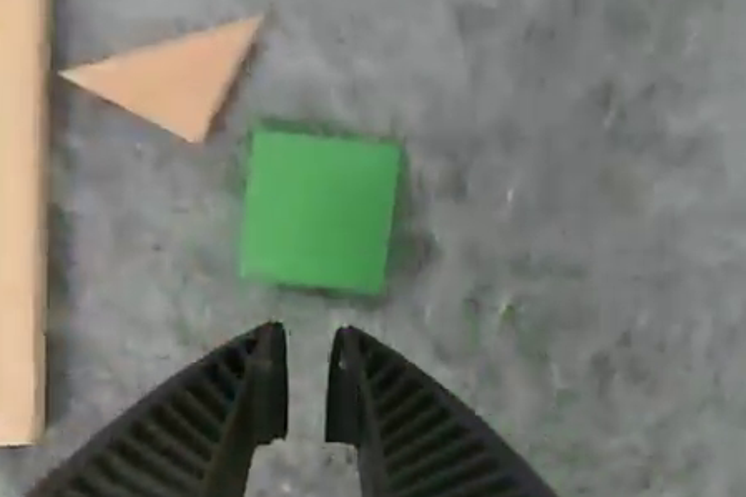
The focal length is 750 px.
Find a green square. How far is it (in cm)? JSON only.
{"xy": [321, 208], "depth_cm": 18.0}
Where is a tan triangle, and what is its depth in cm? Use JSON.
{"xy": [171, 75], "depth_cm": 18.0}
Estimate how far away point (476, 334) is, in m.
0.192
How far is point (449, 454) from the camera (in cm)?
9.6
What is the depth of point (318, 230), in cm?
18.0
